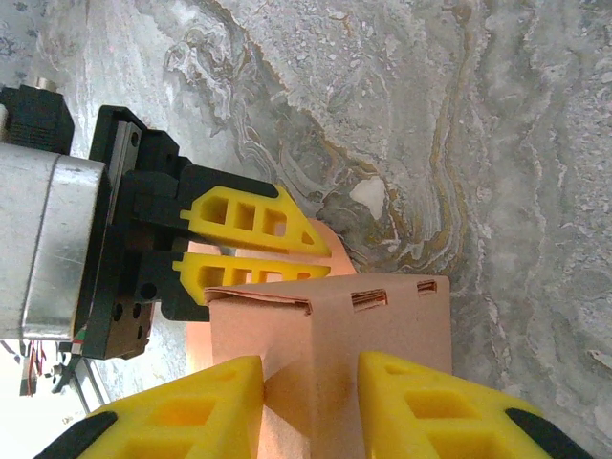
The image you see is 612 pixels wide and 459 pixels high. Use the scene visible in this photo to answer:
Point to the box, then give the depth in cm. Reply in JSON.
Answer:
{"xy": [383, 324], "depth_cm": 11.3}

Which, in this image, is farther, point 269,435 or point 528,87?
point 528,87

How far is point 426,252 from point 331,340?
0.310 ft

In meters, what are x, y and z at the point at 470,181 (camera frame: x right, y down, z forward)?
(0.071, -0.021, 0.161)

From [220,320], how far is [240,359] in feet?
0.072

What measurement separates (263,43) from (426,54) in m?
0.112

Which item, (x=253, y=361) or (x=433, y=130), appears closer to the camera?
(x=253, y=361)

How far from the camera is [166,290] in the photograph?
0.140 metres

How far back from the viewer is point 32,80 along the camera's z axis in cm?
48.8

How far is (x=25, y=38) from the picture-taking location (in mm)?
516

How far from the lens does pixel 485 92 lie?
0.523 ft

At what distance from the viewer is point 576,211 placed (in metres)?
0.139

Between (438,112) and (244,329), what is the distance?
0.132 m

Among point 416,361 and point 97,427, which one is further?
point 416,361

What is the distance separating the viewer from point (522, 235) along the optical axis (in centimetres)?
14.9

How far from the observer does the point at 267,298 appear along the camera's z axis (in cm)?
9.6

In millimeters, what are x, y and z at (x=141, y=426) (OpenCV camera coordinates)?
(-27, 32, 60)

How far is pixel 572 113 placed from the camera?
0.461ft
